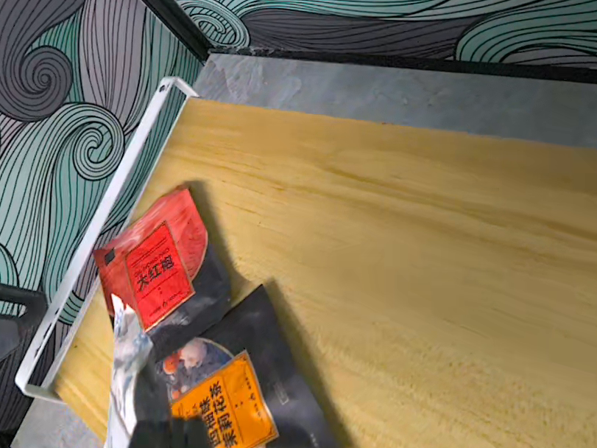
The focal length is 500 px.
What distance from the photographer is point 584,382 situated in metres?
0.192

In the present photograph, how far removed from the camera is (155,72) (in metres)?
0.837

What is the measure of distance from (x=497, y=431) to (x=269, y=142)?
152mm

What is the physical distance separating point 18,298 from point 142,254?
0.117 meters

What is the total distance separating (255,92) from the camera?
0.748 m

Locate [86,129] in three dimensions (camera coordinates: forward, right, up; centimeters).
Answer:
(75.3, -34.5, 14.4)

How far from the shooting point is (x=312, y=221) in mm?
251

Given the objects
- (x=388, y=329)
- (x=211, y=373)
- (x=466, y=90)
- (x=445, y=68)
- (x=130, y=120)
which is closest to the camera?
(x=388, y=329)

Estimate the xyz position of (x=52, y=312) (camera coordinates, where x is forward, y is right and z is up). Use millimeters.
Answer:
(286, -150, -52)

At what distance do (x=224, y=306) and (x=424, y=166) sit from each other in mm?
110

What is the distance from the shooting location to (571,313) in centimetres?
19.9

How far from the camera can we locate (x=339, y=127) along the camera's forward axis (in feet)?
0.854

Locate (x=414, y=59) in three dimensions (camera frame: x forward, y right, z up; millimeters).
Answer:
(688, 142, 202)

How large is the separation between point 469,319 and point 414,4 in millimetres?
484

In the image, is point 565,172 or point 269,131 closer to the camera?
point 565,172

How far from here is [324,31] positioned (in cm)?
70.8

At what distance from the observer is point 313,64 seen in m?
0.711

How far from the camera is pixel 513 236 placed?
0.213 m

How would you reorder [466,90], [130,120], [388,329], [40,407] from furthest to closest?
[130,120], [40,407], [466,90], [388,329]

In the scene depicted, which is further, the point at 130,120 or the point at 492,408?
the point at 130,120

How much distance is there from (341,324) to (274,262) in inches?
1.68

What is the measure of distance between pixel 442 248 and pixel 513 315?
0.032m

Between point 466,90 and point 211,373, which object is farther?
point 466,90
